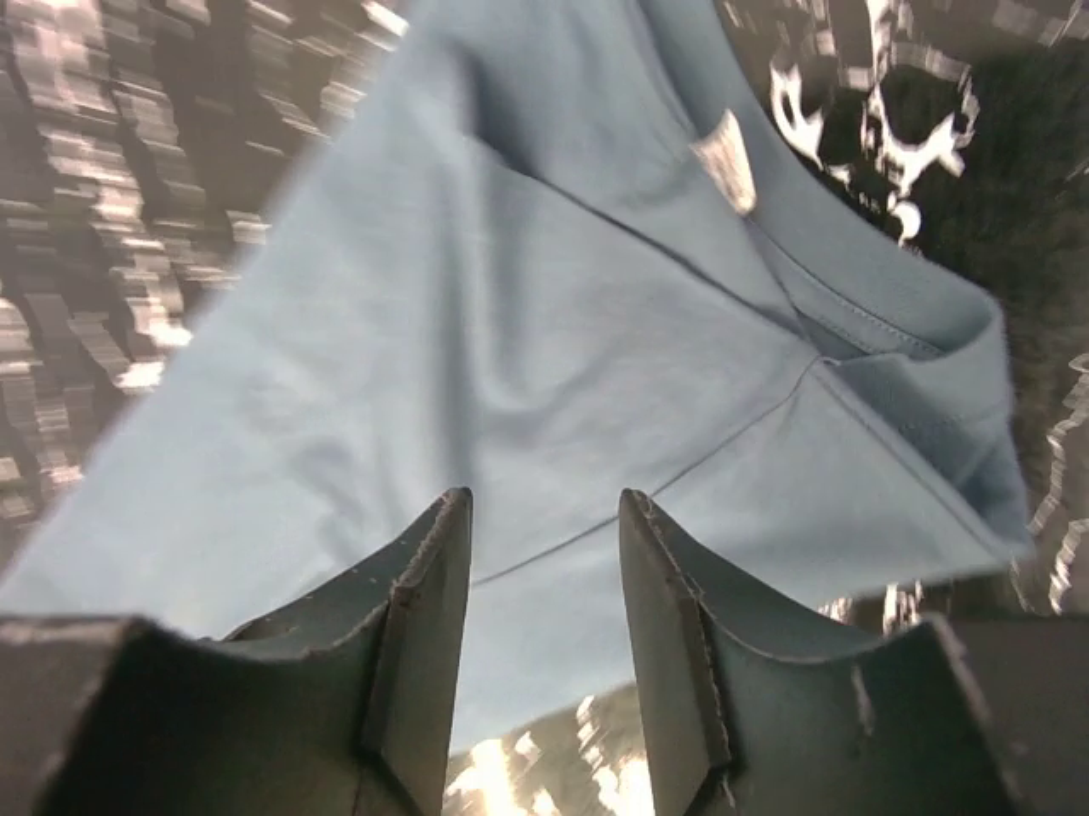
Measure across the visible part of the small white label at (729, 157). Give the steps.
Physical span ≈ 2.5 cm
Opposite edges: (713, 132), (756, 199)
Span in pixels = √((756 - 713)² + (199 - 132)²) = 80 px
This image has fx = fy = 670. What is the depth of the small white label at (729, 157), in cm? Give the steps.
Depth = focal length × physical span / span in pixels = 670 × 2.5 / 80 = 20.9 cm
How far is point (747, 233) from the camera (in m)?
0.215
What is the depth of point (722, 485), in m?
0.242
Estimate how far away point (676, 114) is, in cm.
21.3
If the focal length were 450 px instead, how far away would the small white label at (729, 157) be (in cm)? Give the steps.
Depth = focal length × physical span / span in pixels = 450 × 2.5 / 80 = 14.1 cm
